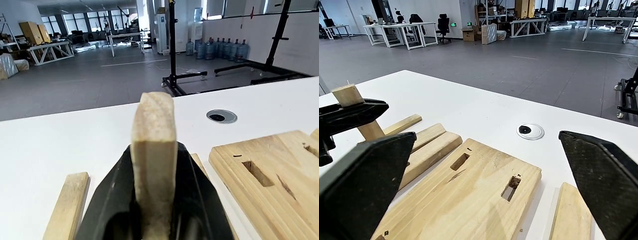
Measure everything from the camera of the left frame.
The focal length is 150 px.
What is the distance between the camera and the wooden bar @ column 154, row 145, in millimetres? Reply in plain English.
From the lens, the wooden bar @ column 154, row 145 is about 51mm away.
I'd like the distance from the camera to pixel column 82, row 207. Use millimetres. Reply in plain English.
From the viewpoint of this photo, pixel column 82, row 207 is 156mm away.
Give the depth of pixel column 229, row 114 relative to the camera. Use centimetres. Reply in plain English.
Pixel column 229, row 114 sits 30.5cm from the camera.
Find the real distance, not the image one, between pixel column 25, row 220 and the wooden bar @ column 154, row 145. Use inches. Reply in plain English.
As the crow flies, pixel column 25, row 220 to the wooden bar @ column 154, row 145 is 7.3in.
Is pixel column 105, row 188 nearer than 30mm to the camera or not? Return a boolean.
False
